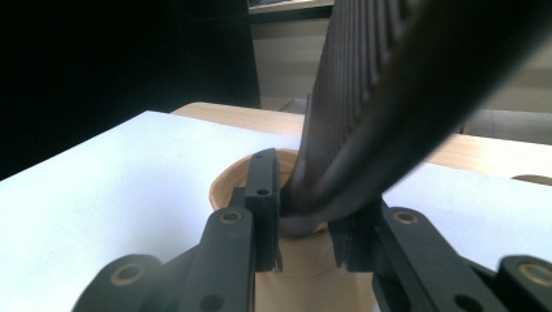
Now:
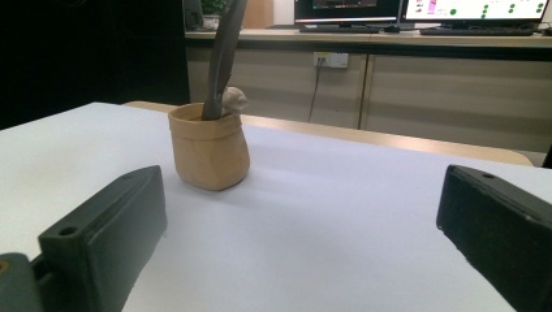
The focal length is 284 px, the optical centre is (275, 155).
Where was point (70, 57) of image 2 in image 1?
[140, 51]
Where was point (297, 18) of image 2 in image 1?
out of view
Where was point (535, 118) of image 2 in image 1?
out of view
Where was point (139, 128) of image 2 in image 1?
[191, 156]
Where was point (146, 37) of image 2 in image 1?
[209, 19]
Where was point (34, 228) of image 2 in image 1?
out of view
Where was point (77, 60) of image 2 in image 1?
[146, 53]
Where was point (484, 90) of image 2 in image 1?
out of view
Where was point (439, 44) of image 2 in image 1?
out of view
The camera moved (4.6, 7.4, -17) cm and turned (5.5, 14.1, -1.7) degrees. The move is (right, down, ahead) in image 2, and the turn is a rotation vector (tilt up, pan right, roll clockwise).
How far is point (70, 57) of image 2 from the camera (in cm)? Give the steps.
Same point in image 1: (140, 51)
Lens distortion: small
With the camera's turn undone = (140, 51) rotated by (-5.5, -14.1, 1.7) degrees = (51, 61)
Parallax in x = 51 - 70 = -19 px
Pixels from centre = 51 - 275 = -224 px
Depth = (focal length * move right - pixels from centre * move ahead) / parallax = (284 * 4.6 - (-224) * (-17)) / (-19) = (1306.4 - 3808) / (-19) = -2501.6 / (-19) = 131.7 cm
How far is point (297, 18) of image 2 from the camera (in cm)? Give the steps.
Same point in image 1: out of view, so can't triangulate
Estimated depth: about 174.3 cm
